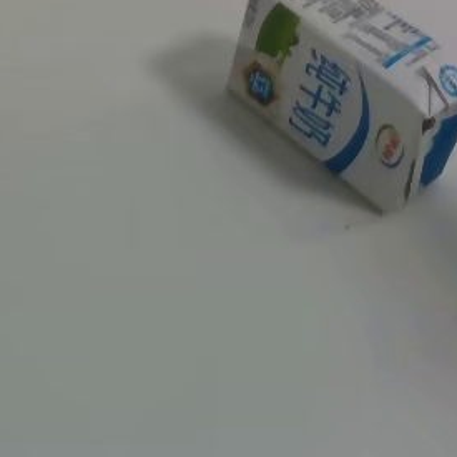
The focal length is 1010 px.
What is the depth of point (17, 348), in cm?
40.7
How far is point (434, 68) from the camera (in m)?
0.420
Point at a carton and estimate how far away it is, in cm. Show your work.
Pixel: (351, 83)
Opposite edges: (246, 11), (450, 155)
Span in the image = √((450 − 246)² + (155 − 11)²) = 250 px
Real span ≈ 11.0 cm
Distance from the camera = focal length × real span ÷ span in the image = 1010 × 11.0 ÷ 250 = 44.4 cm
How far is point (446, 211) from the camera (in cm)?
46.5
